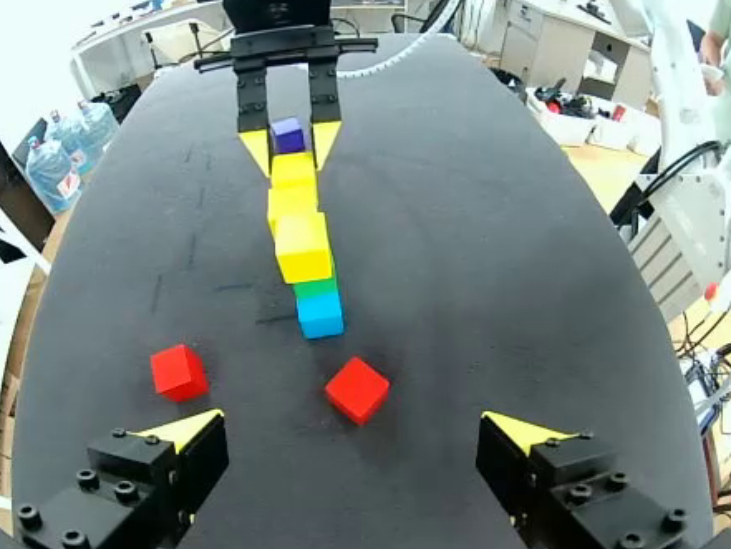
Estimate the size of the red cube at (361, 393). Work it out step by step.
Actual span: about 3.4 cm
Edges: (337, 374), (378, 407)
Span in the image = sqrt((378 - 337)^2 + (407 - 374)^2) = 53 px
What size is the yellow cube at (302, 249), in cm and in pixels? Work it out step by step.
Actual span: about 4.2 cm
Edges: (297, 214), (307, 281)
Span in the image = sqrt((307 - 297)^2 + (281 - 214)^2) = 68 px
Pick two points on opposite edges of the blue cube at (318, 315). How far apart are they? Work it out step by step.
Actual span: about 3.0 cm
Edges: (298, 319), (341, 312)
Span in the image = sqrt((341 - 298)^2 + (319 - 312)^2) = 44 px
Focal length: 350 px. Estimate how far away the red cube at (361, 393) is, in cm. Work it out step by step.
Depth = focal length * actual span / span in the image = 350 * 3.4 / 53 = 22.5 cm
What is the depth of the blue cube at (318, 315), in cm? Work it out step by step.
Depth = focal length * actual span / span in the image = 350 * 3.0 / 44 = 23.9 cm
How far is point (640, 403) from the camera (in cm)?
21.6
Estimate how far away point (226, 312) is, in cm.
27.9
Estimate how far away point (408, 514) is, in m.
0.194
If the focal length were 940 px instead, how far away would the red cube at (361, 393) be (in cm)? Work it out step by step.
Depth = focal length * actual span / span in the image = 940 * 3.4 / 53 = 60.3 cm
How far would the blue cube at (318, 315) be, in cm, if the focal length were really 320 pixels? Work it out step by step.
Depth = focal length * actual span / span in the image = 320 * 3.0 / 44 = 21.8 cm
